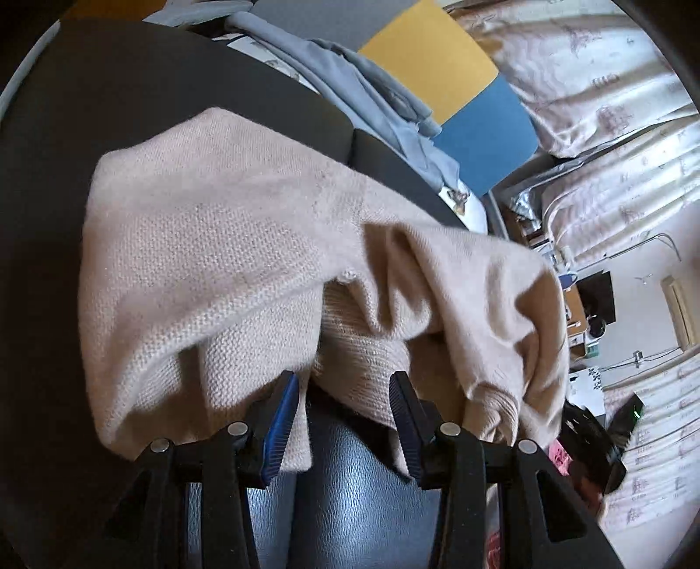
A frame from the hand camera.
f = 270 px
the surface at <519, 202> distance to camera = 1088 mm.
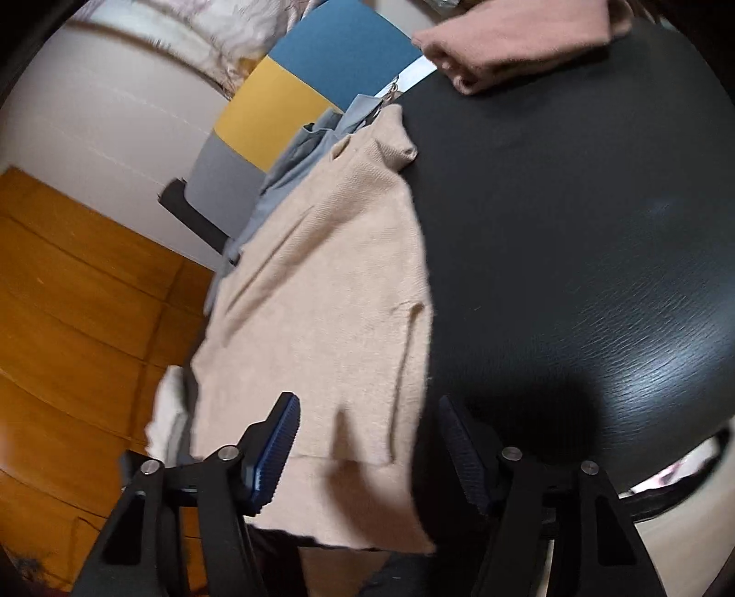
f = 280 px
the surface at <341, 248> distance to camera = 260 mm.
